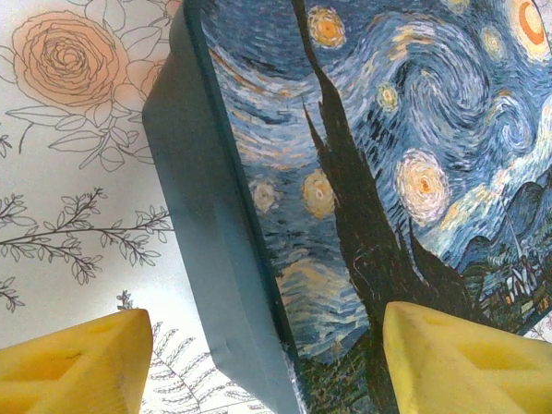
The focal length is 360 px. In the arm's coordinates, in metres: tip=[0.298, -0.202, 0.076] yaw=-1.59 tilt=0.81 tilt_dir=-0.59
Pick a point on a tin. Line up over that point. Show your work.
Tin: at (376, 155)
Spot straight below the gripper: (266, 324)
Offset right in the image ≈ 0.026 m
Offset up in the image ≈ 0.045 m
Image right, in the arm's axes = (cos(yaw), sin(yaw)) = (cos(-1.59), sin(-1.59)) = (-0.019, -1.000)
Image up, in the arm's axes = (-sin(yaw), cos(yaw)) = (1.000, -0.019)
Move = offset right × image right + offset up × image up = 0.026 × (-0.019, -1.000) + 0.045 × (1.000, -0.019) = (0.045, -0.027) m
New position = tip + move = (0.298, -0.202) + (0.045, -0.027) = (0.343, -0.229) m
Distance to move = √(0.045² + (-0.027)²) = 0.052 m
Lined up to begin with (within 0.02 m)? 0.052 ≥ 0.02, so no
